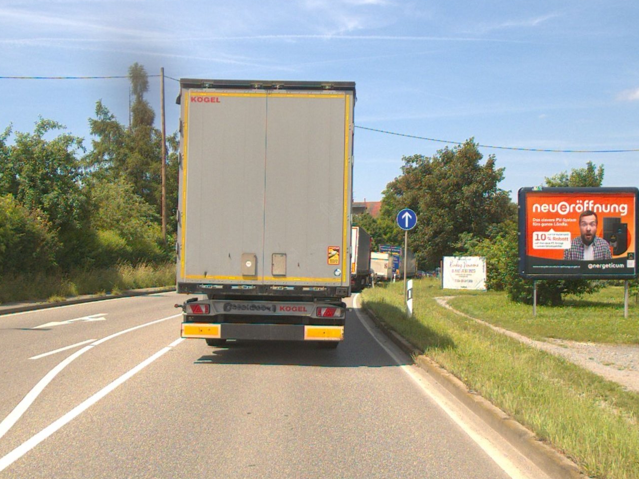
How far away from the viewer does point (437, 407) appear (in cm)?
857

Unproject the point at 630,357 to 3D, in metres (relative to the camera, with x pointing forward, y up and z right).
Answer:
(17.35, -2.40, 6.63)

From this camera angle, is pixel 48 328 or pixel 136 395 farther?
pixel 48 328

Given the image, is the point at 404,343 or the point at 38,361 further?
the point at 404,343

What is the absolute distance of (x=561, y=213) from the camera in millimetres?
26371

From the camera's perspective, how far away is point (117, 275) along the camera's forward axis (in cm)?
3474

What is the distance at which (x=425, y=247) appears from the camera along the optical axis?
51250 mm

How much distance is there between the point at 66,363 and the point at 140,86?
47.8m

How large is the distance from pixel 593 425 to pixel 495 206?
43281 mm

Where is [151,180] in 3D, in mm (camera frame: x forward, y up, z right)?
(53606, 3741, -11261)

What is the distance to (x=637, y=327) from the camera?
22790 mm

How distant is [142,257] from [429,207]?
1784 centimetres

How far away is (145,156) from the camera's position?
5617 cm

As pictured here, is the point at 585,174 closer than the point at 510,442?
No

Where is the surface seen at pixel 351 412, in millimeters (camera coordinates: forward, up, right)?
(8301, -1699, 326)

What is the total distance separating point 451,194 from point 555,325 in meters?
26.6

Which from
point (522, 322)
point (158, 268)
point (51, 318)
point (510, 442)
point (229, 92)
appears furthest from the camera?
point (158, 268)

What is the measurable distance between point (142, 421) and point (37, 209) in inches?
907

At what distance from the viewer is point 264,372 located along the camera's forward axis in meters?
10.9

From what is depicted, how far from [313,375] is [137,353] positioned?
3.47 m

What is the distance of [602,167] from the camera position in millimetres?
59189

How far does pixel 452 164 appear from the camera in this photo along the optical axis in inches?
1978

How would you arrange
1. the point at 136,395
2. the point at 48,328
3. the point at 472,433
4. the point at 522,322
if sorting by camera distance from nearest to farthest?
the point at 472,433
the point at 136,395
the point at 48,328
the point at 522,322
